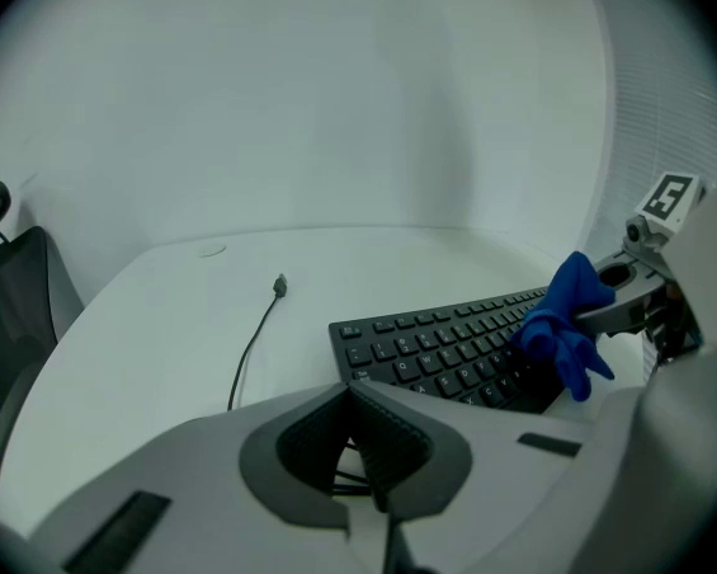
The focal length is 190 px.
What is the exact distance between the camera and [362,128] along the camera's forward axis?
0.345 metres

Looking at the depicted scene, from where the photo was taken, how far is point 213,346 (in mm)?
145

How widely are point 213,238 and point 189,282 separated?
18.4 cm

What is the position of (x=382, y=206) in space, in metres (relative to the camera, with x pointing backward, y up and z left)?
(-0.457, 0.203, -0.061)

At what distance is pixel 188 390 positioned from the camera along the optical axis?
0.106 metres

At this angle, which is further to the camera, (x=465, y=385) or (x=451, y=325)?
(x=451, y=325)

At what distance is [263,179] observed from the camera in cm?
33.6

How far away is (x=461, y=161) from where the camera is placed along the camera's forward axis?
17.81 inches

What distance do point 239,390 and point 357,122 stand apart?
0.490 m

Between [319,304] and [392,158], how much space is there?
1.305 ft

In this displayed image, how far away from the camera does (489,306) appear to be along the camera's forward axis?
193 millimetres

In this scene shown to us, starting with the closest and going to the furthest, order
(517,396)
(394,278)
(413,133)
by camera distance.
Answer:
(517,396) < (394,278) < (413,133)

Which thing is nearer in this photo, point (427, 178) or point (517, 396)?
point (517, 396)

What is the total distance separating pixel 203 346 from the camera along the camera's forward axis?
14.2 centimetres

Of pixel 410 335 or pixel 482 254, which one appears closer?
pixel 410 335

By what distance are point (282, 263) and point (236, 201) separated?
208mm

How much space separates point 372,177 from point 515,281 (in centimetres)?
37.3

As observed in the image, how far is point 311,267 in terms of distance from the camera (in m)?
0.274

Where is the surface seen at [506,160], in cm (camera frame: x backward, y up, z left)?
(-48.5, 42.7, -50.5)

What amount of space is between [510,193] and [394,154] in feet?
1.671

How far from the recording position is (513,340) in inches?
5.70

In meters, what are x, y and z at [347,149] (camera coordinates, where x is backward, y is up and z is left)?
(-0.360, 0.298, 0.023)

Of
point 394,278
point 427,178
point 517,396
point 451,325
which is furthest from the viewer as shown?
point 427,178
